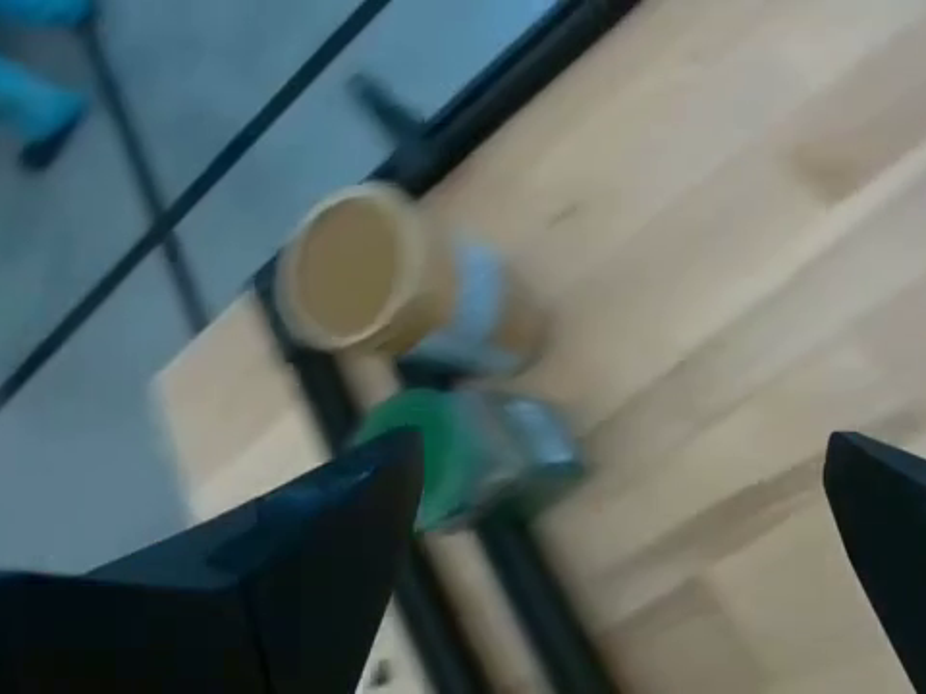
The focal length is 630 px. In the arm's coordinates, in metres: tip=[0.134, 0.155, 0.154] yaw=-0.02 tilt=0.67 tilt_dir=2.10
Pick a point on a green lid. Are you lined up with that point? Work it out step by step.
Green lid: pixel (421, 411)
Spot straight below the gripper: (735, 477)
Error right in the picture ≈ -0.086 m
Error up in the picture ≈ 0.020 m
Picture right, in the arm's axes = (cos(yaw), sin(yaw)) = (cos(-0.02), sin(-0.02)) = (1.000, -0.020)
Picture up, in the arm's axes = (-sin(yaw), cos(yaw)) = (0.020, 1.000)
Move = error right × picture right + error up × picture up = -0.086 × (1.000, -0.020) + 0.020 × (0.020, 1.000) = (-0.086, 0.022) m
New position = tip + move = (0.134, 0.155) + (-0.086, 0.022) = (0.048, 0.177) m
Length of the move = √((-0.086)² + 0.022²) = 0.089 m
Lined up (within 0.02 m)? 0.089 ≥ 0.02, so no
